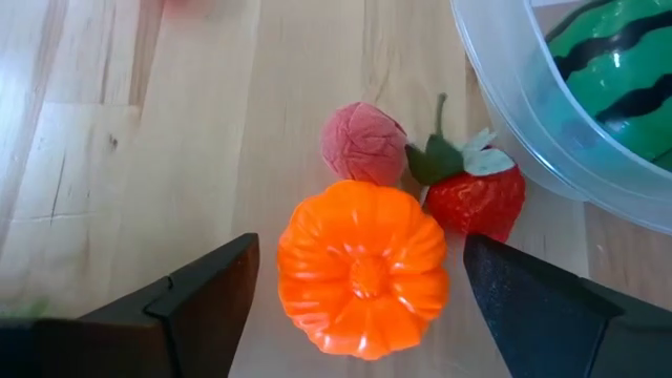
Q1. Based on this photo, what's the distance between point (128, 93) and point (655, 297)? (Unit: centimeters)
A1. It's about 21.5cm.

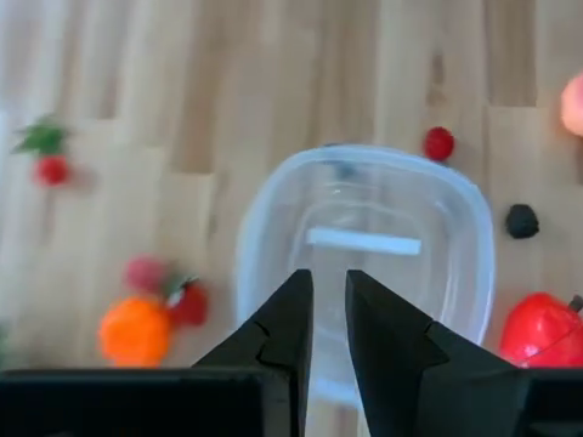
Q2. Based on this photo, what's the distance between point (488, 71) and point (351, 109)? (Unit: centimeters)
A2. It's about 12.0cm.

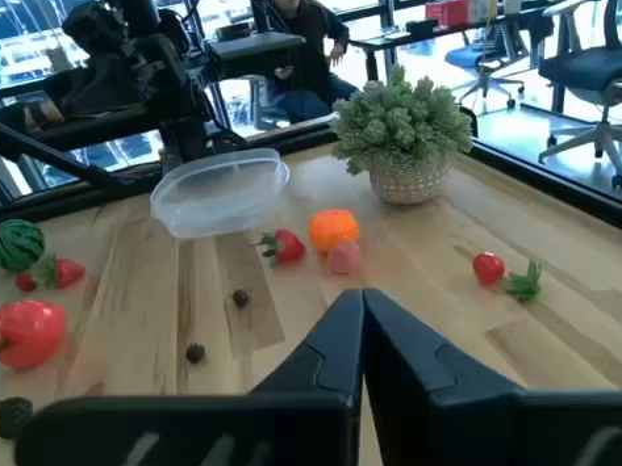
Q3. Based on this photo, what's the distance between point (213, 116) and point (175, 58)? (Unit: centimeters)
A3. It's about 16.4cm.

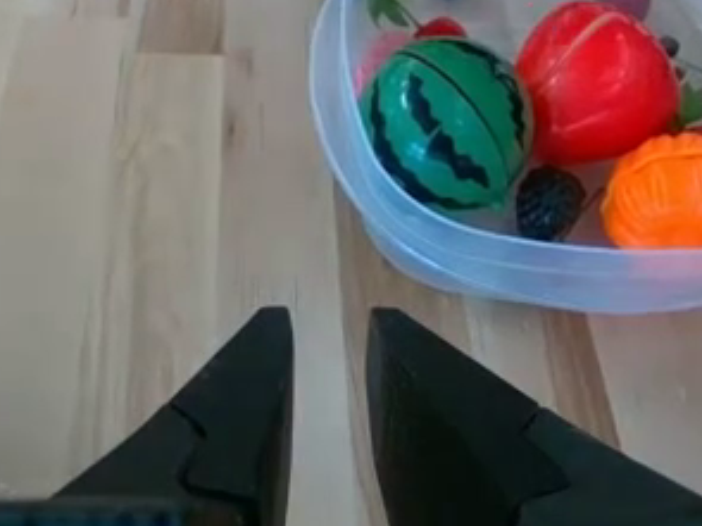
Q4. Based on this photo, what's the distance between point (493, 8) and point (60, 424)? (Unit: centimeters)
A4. It's about 26.1cm.

